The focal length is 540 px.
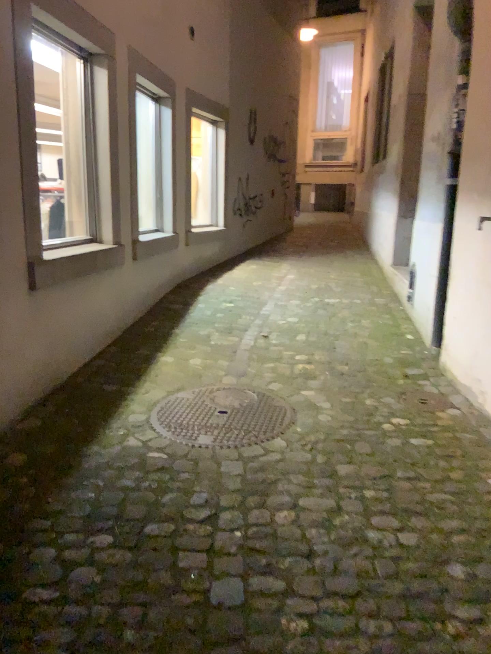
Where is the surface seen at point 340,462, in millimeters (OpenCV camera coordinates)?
(390, 583, 2221)

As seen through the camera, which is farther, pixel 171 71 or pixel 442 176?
pixel 171 71

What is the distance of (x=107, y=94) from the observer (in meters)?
3.42

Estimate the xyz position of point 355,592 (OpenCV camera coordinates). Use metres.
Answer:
(0.32, 0.78, 1.55)

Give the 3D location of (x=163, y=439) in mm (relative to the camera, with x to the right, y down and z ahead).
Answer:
(-358, 530, 2410)

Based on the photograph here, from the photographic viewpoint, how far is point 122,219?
3678mm

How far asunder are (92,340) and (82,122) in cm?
141

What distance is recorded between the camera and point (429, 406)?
274cm

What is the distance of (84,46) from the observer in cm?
309

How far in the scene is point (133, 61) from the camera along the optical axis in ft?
12.4

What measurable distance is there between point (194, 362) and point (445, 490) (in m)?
1.71

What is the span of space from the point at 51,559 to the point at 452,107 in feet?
9.96

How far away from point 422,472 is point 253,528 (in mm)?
757

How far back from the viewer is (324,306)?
4512mm

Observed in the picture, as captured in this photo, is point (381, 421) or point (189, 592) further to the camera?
point (381, 421)

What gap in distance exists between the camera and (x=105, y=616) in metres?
1.48

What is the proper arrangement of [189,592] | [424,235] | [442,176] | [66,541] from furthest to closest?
1. [424,235]
2. [442,176]
3. [66,541]
4. [189,592]

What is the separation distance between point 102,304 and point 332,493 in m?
2.04

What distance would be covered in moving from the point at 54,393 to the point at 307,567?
5.65 ft

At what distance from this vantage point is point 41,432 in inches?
96.7

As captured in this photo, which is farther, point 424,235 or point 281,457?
point 424,235

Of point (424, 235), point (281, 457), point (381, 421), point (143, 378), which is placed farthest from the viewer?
point (424, 235)

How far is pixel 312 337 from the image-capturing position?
3.77 metres
